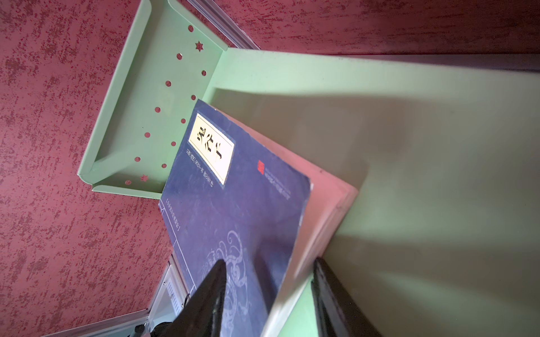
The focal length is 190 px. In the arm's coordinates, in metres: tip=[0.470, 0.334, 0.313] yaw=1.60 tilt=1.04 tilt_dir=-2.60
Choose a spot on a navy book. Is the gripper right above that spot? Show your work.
Navy book: pixel (233, 202)
Spot straight below the gripper: (267, 272)
Offset right in the image ≈ -0.031 m
Offset up in the image ≈ 0.037 m
Image right, in the arm's axes = (cos(yaw), sin(yaw)) = (cos(1.60), sin(1.60)) = (-0.029, 1.000)
Image up, in the arm's axes = (-sin(yaw), cos(yaw)) = (-1.000, -0.029)
Move = offset right × image right + offset up × image up = -0.031 × (-0.029, 1.000) + 0.037 × (-1.000, -0.029) = (-0.036, -0.032) m
New position = tip + move = (0.470, 0.334) + (-0.036, -0.032) = (0.434, 0.302) m
Length of the move = √((-0.036)² + (-0.032)²) = 0.048 m
Lined up (within 0.02 m)? 0.048 ≥ 0.02, so no
